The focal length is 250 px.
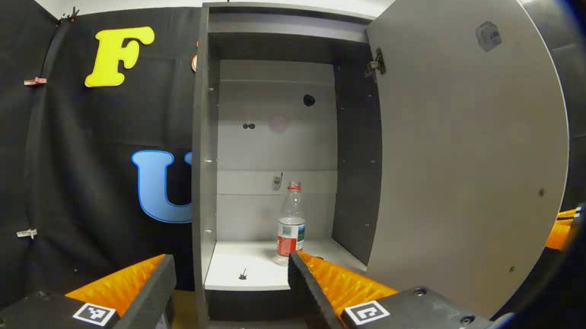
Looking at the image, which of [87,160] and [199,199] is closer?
[199,199]

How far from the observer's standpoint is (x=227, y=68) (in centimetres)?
66.8

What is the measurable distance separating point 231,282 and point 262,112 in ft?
1.712

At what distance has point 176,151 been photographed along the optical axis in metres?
0.776

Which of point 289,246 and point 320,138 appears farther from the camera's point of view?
point 320,138

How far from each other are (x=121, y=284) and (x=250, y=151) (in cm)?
62.0

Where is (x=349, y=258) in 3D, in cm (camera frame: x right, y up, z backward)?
(15.7, -27.0, -57.2)

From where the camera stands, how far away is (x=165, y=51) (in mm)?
763

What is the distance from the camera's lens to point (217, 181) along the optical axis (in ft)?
2.179

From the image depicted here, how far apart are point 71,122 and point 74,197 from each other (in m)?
0.347

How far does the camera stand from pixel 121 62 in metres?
0.698

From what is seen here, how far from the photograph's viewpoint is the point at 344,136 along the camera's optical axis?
0.699m

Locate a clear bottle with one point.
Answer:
(290,222)

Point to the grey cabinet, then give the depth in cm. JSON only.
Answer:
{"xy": [203, 169], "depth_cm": 40.9}

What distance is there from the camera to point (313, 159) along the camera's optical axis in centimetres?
74.1

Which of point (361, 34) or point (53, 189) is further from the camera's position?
point (53, 189)

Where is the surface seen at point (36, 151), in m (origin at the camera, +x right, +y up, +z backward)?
(-0.975, 0.025, -0.549)

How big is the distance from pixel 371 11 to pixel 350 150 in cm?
97.4

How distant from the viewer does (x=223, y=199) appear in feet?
2.204
